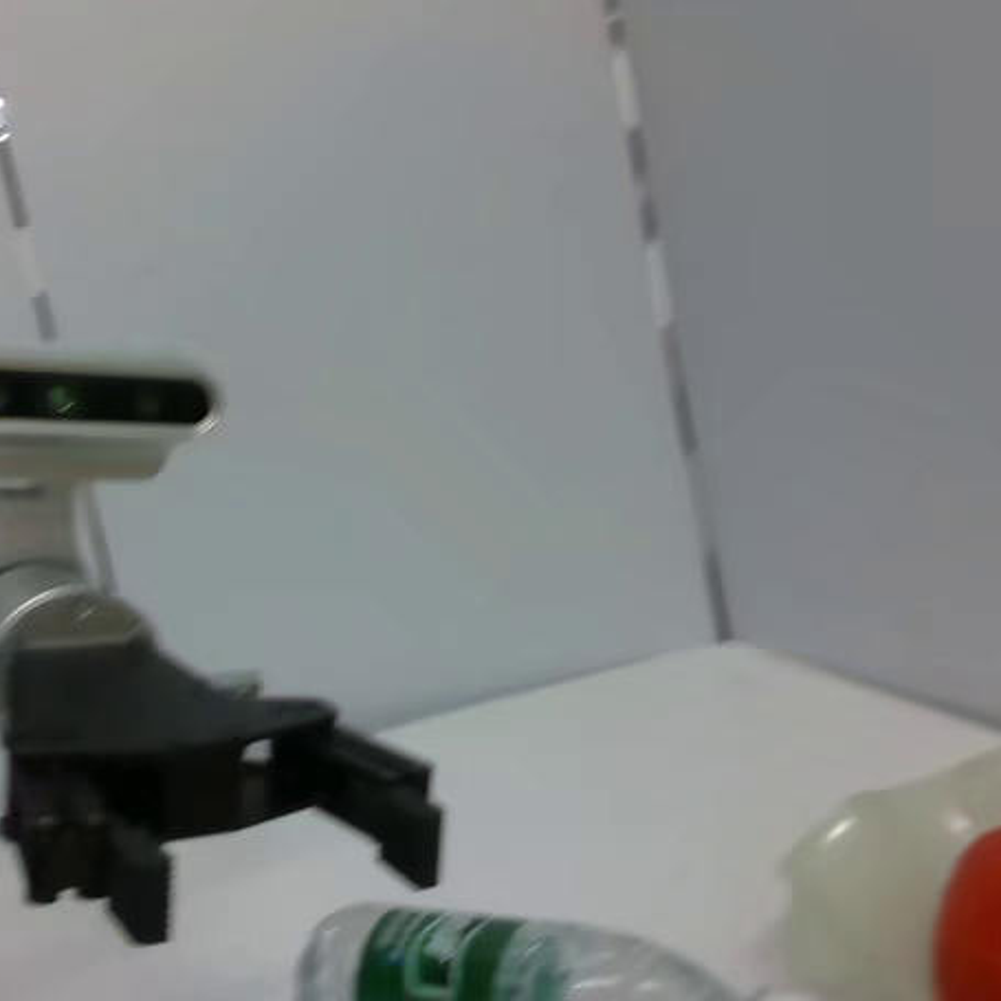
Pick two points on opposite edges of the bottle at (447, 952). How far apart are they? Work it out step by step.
Actual size ≈ 12.9 cm
Edge pixels: (304, 952), (672, 952)
Size in the image = 672 - 304 = 368 px
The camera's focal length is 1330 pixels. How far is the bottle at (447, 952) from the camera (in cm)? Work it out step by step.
Distance from the camera = focal length · actual size / size in the image = 1330 · 12.9 / 368 = 46.6 cm
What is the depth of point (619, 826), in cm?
65.6
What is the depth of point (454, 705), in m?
0.897
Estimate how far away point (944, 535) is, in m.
0.698
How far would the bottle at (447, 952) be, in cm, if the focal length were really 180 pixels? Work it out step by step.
Distance from the camera = focal length · actual size / size in the image = 180 · 12.9 / 368 = 6.3 cm
